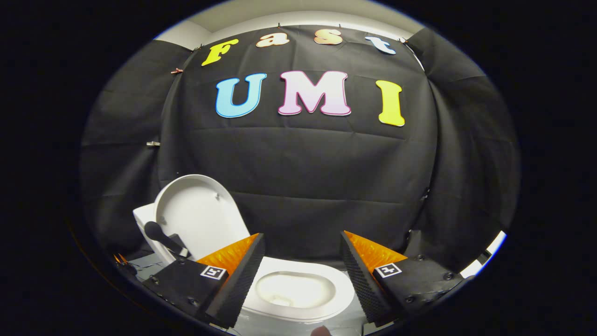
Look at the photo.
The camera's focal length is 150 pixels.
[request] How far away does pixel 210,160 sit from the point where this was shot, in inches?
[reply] 31.2in, roughly.
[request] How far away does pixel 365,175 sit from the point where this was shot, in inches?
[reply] 28.6in, roughly.
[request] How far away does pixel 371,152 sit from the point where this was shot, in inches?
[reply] 27.8in, roughly.
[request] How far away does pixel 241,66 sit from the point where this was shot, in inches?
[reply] 27.0in, roughly.
